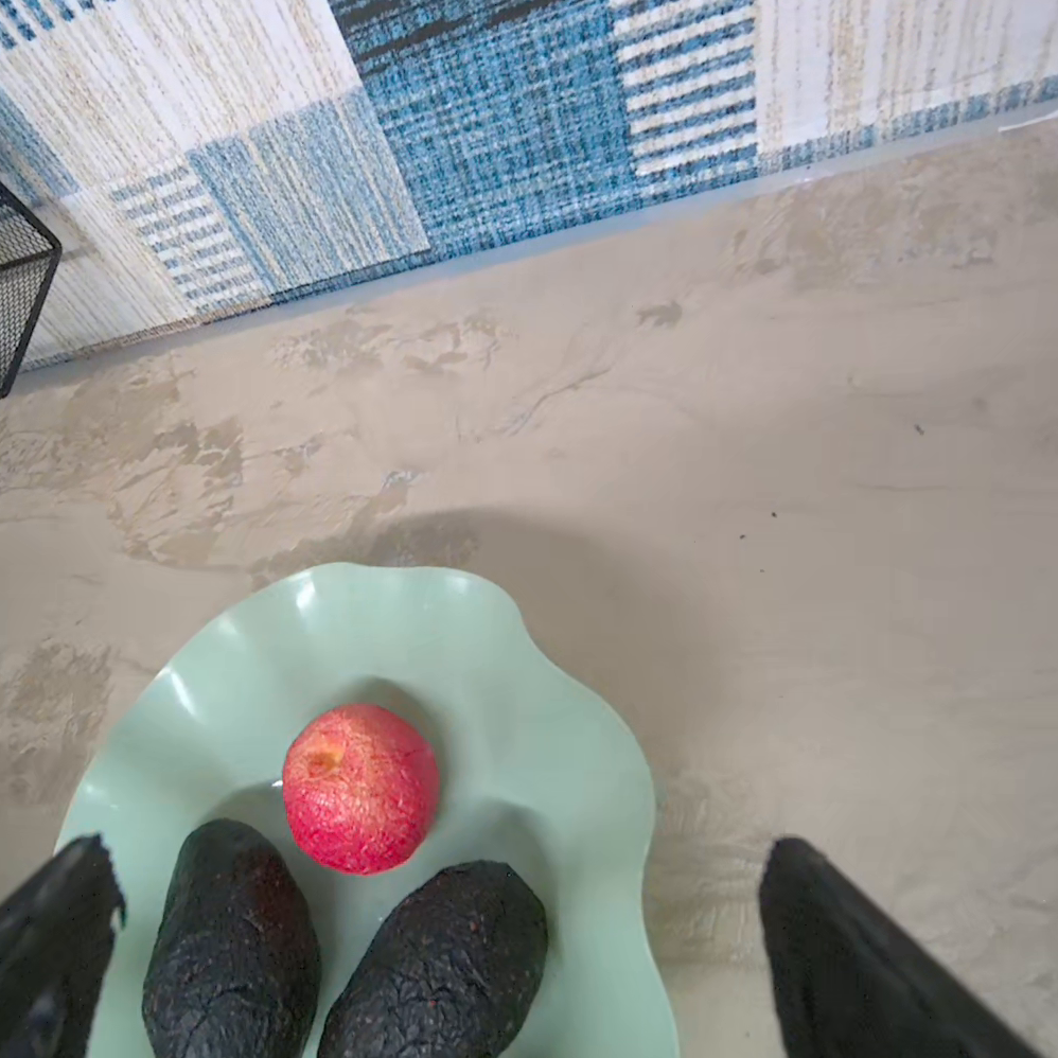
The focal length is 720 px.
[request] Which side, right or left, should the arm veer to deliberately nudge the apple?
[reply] Left.
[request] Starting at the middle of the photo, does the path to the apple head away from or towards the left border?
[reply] Towards.
